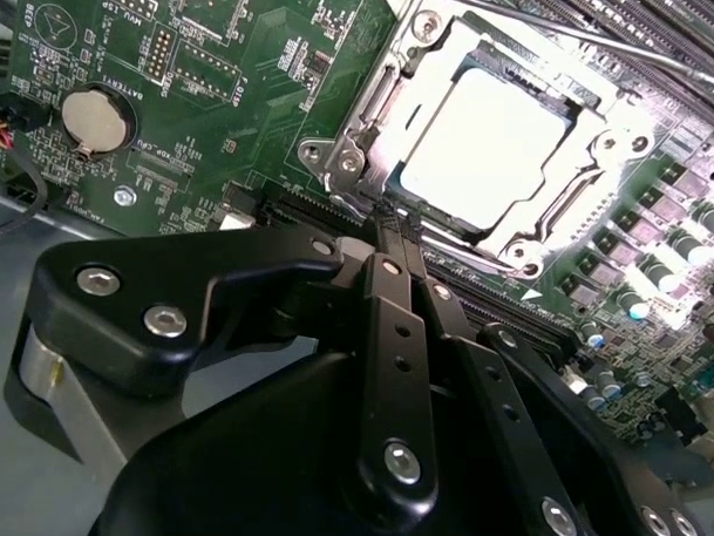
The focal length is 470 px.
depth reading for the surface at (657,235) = 0.171 metres
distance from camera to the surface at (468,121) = 0.143 metres
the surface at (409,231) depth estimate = 0.152 metres
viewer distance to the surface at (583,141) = 0.147 metres
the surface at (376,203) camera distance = 0.161 metres
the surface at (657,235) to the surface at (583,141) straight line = 0.053 metres
